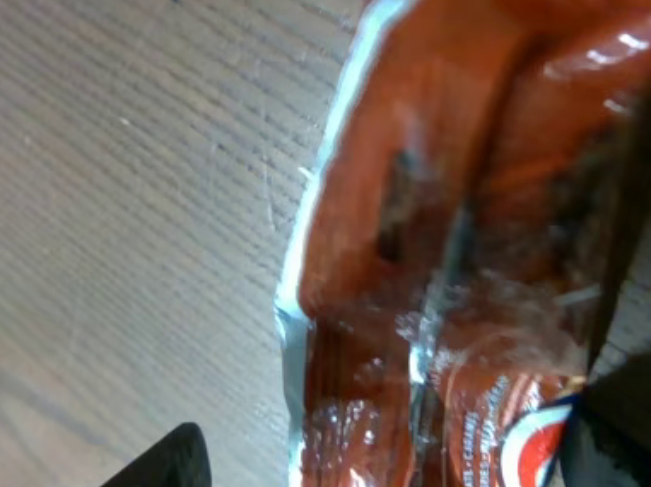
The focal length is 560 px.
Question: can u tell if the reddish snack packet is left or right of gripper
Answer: right

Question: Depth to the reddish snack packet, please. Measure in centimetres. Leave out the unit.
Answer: 5.8

